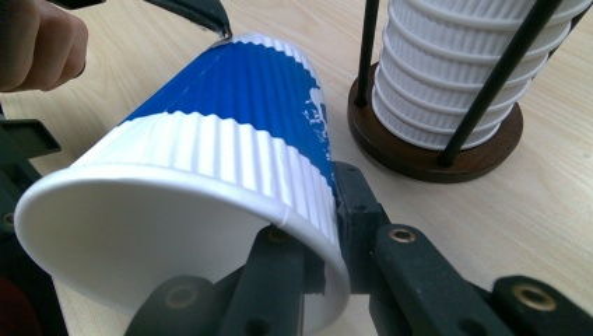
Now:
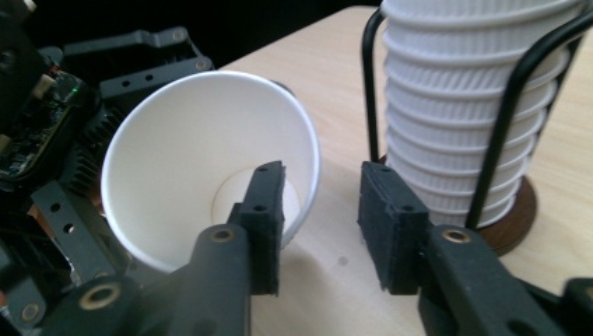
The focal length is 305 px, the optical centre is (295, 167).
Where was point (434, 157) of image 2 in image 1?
[435, 63]
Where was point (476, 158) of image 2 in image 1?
[482, 69]
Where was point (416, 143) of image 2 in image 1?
[419, 43]
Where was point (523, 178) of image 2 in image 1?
[515, 104]
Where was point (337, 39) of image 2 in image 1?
out of view
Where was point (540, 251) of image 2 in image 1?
[511, 178]
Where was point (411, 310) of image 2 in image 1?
hidden
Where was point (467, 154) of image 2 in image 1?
[475, 63]
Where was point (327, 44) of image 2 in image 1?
out of view
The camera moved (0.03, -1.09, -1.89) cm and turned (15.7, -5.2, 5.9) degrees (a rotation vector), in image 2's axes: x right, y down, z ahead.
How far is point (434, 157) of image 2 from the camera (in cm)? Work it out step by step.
Same point in image 1: (435, 63)
Lens distortion: small
With the camera's turn undone = (435, 63) rotated by (-15.7, 5.2, -5.9) degrees = (453, 133)
Shift in y = 133 − 157 = -24 px
Pixels from centre = 133 − 167 = -34 px
Depth = (focal length × move down − pixels from centre × move ahead) ÷ shift = (305 × (-1.09) − (-34) × (-1.89)) ÷ (-24) = (-332.45 − 64.26) ÷ (-24) = -396.71 ÷ (-24) = 16.5 cm
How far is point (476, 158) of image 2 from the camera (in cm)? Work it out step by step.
Same point in image 1: (482, 69)
Lens distortion: small
With the camera's turn undone = (482, 69) rotated by (-15.7, 5.2, -5.9) degrees = (503, 133)
Shift in x = 503 − 476 = 27 px
Pixels from centre = 503 − 295 = 208 px
Depth = (focal length × move right − pixels from centre × move ahead) ÷ shift = (305 × 0.03 − 208 × (-1.89)) ÷ 27 = (9.15 − (-393.12)) ÷ 27 = 402.27 ÷ 27 = 14.9 cm
